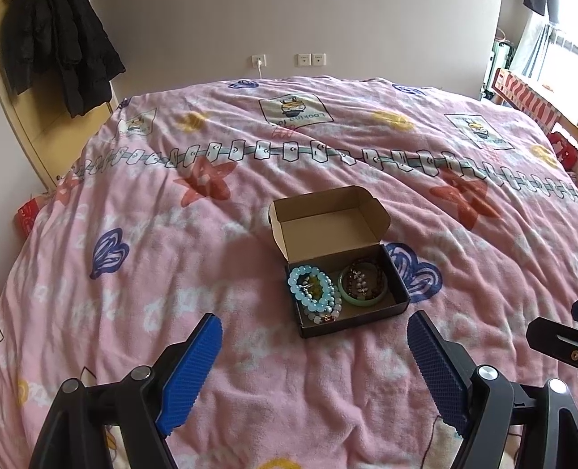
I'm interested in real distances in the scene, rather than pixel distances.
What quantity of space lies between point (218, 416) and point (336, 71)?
1855 millimetres

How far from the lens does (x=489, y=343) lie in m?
0.298

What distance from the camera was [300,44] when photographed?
1445mm

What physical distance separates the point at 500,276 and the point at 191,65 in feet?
6.630

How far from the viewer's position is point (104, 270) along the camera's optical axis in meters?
0.425

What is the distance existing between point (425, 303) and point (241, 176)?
41.5 cm

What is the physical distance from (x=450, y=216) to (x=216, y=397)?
48.9 cm

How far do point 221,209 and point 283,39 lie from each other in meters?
1.505

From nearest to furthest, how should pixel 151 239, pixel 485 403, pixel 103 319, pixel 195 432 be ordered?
1. pixel 485 403
2. pixel 195 432
3. pixel 103 319
4. pixel 151 239

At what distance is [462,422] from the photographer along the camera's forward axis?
57 millimetres

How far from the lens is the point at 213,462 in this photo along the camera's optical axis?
23.9cm

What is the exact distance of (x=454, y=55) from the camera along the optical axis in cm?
129.5

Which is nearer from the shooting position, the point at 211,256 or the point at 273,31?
the point at 211,256

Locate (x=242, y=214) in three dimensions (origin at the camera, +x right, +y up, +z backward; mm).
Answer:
(-85, 37, -495)

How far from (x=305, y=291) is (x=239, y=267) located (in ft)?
0.368

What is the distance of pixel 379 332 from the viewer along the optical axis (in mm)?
341

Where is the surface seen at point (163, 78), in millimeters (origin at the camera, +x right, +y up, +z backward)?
(-933, 1134, -1618)

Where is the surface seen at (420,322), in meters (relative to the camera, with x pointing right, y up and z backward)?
(0.054, -0.036, -0.101)

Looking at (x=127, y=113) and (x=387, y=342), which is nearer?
(x=387, y=342)

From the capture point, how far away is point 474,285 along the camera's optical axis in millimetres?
355

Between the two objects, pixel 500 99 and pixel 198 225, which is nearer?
pixel 198 225

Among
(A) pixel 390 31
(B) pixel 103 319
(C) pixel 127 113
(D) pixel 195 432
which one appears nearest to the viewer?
(D) pixel 195 432

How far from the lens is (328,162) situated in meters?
0.553
